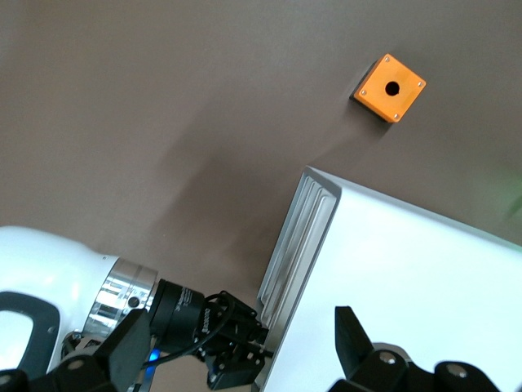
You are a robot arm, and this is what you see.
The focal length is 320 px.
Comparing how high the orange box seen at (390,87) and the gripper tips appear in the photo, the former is higher.
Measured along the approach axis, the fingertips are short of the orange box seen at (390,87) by 13.5 inches.
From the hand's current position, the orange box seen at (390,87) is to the right.
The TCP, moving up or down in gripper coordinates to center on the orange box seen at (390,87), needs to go 7.5 inches up.
